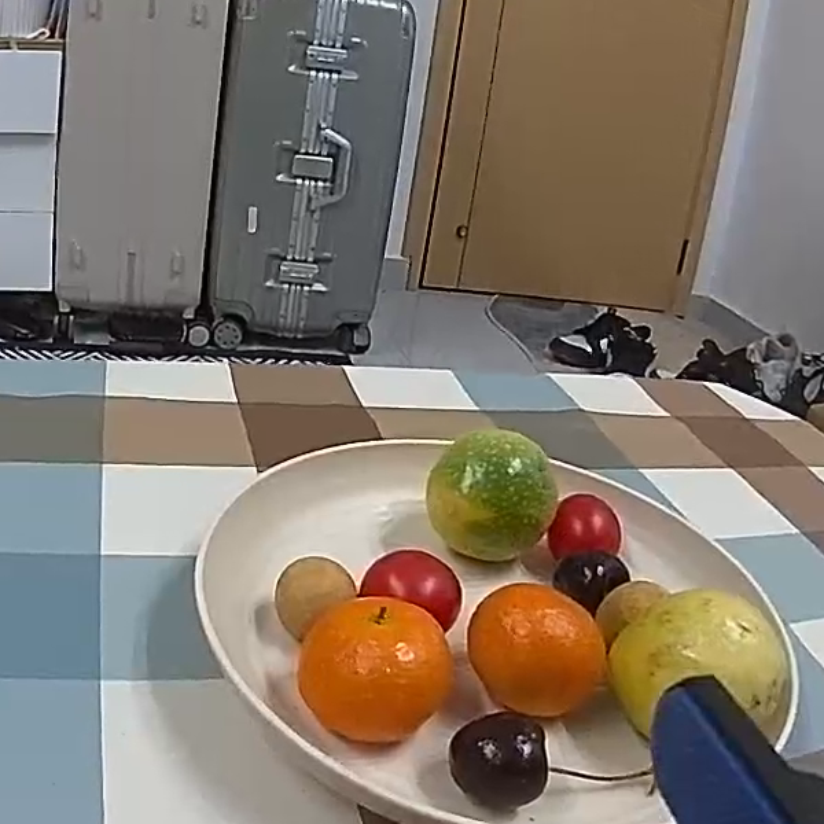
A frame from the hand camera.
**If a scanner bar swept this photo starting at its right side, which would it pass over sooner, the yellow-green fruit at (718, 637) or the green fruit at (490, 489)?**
the yellow-green fruit

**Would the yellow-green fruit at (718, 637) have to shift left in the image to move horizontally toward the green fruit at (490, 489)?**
yes

